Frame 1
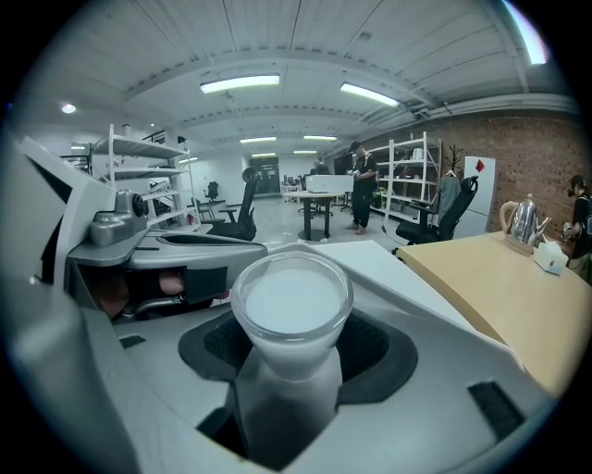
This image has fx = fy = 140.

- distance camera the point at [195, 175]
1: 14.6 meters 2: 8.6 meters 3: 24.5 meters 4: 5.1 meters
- 4
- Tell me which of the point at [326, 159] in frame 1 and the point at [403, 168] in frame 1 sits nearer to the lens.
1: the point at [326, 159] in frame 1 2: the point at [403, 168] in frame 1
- 2
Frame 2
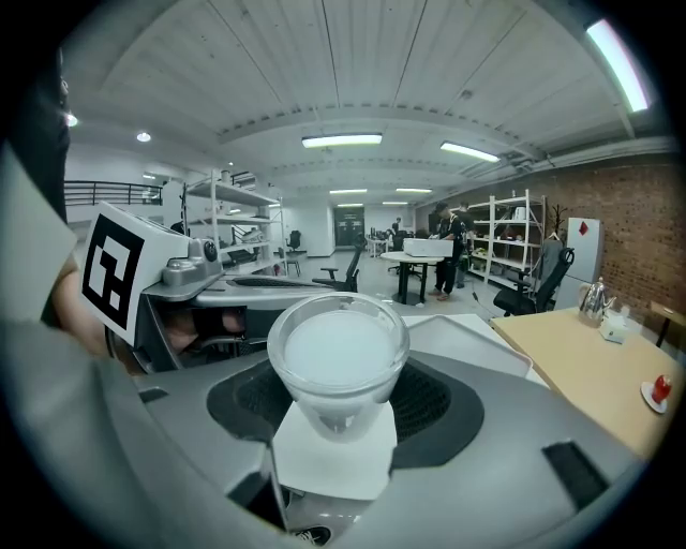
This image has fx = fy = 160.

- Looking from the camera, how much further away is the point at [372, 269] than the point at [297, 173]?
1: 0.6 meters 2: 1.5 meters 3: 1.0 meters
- 3
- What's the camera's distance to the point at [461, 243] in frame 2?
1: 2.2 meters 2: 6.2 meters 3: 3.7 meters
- 1
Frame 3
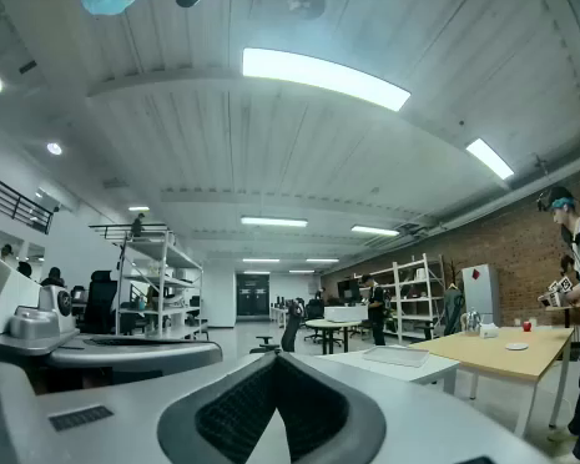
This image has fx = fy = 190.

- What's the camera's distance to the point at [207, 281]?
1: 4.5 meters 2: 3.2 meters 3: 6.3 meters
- 3
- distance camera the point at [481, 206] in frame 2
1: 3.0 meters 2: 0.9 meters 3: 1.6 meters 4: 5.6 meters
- 1
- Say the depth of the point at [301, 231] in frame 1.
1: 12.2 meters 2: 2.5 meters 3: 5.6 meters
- 2
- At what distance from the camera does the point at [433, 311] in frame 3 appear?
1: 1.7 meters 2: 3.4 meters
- 2
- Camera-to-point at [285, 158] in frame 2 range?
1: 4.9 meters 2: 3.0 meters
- 2
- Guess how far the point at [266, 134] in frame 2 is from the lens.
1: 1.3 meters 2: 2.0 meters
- 2
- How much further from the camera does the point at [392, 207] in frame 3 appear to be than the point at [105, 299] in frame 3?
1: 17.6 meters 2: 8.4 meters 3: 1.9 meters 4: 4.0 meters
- 3
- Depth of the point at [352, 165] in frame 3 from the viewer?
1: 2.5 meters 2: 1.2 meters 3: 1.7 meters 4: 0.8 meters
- 1
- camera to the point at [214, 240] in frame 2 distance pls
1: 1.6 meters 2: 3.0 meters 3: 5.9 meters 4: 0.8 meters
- 1
